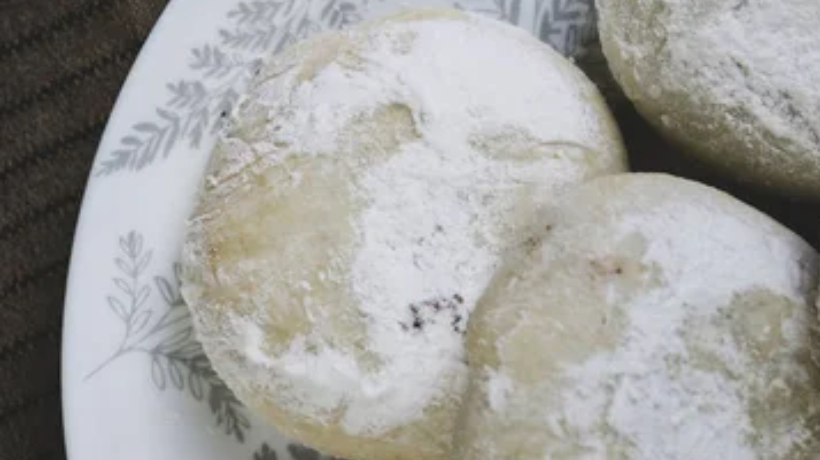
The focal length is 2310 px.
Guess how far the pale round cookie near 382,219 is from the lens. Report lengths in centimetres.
31.3
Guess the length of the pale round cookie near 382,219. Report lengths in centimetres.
6.2
